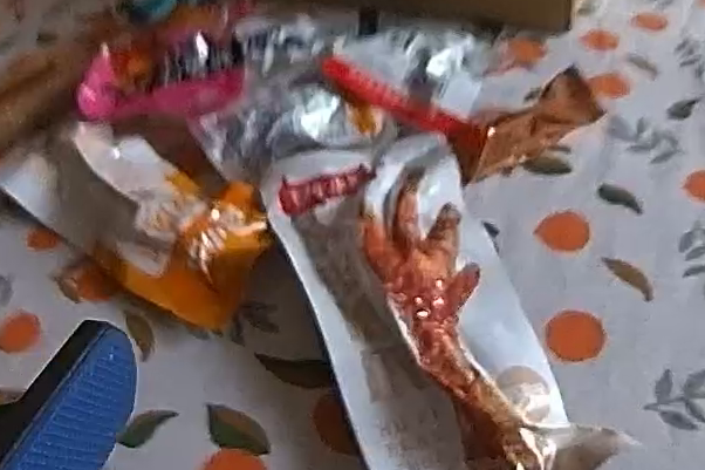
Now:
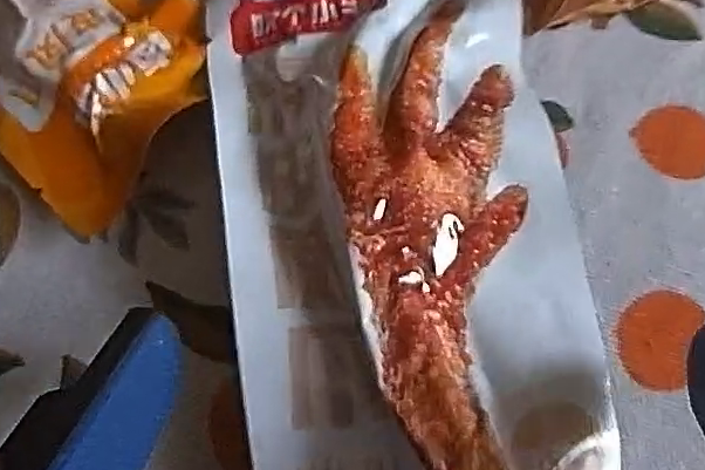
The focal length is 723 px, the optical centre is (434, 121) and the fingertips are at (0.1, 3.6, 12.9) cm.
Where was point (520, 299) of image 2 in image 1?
[485, 323]
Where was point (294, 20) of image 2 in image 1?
[320, 192]
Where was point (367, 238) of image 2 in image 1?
[396, 295]
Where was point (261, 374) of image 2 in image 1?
[349, 381]
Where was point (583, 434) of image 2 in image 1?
[536, 383]
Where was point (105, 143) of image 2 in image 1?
[214, 276]
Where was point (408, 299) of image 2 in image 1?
[424, 323]
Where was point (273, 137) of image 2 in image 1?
[322, 259]
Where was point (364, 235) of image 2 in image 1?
[395, 293]
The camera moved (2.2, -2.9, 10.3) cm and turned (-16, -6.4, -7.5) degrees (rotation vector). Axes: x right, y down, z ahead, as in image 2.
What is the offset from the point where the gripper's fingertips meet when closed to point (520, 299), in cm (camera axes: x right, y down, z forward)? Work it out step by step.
Match in image 1: (485, 323)
Lens distortion: small
Corrected for the turn = (485, 323) rotated by (16, 6.4, 7.5) degrees = (551, 128)
Shift in y = 128 - 299 = -171 px
Pixels from centre = 128 - 121 = 7 px
Depth = (focal length × move down - pixels from centre × move ahead) / shift = (723 × (-2.9) - 7 × 10.3) / (-171) = (-2096.7 - 72.1) / (-171) = -2168.8 / (-171) = 12.7 cm
Right of the camera = (x - centre x) × depth / focal length = (520 - 434) × 12.7 / 723 = 1.5 cm
Down from the camera = (y - centre y) × depth / focal length = (299 - 121) × 12.7 / 723 = 3.1 cm
From the fingertips = (right, down, depth) - fingertips = (1.5, 3.1, 12.7) - (0.1, 3.6, 12.9) = (1.4, -0.5, -0.2) cm
Would closing now pinch that exact spot? yes
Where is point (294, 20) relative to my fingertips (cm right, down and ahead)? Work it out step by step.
Match in image 1: (320, 192)
Lens distortion: small
Corrected for the turn = (320, 192) rotated by (16, 6.4, 7.5) degrees = (406, -21)
Shift in x = 406 - 294 = 112 px
Pixels from centre = 406 - 434 = -28 px
Depth = (focal length × move right - pixels from centre × move ahead) / shift = (723 × 2.2 - (-28) × 10.3) / 112 = (1590.6 - (-288.4)) / 112 = 1879 / 112 = 16.8 cm
Right of the camera = (x - centre x) × depth / focal length = (294 - 434) × 16.8 / 723 = -3.3 cm
Down from the camera = (y - centre y) × depth / focal length = (20 - 121) × 16.8 / 723 = -2.3 cm
From the fingertips = (right, down, depth) - fingertips = (-3.3, -2.3, 16.8) - (0.1, 3.6, 12.9) = (-3.4, -5.9, 3.9) cm
Would closing now pinch that exact spot? no
